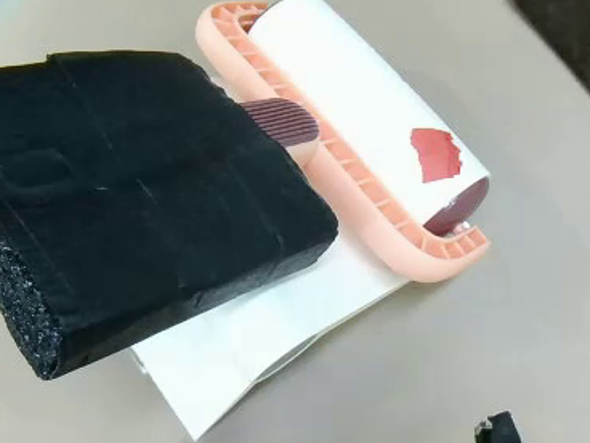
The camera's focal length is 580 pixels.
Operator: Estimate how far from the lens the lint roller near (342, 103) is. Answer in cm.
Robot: ~20.0 centimetres
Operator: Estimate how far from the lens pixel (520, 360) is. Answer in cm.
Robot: ~22.4 centimetres
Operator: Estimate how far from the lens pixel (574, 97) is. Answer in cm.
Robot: ~24.8 centimetres
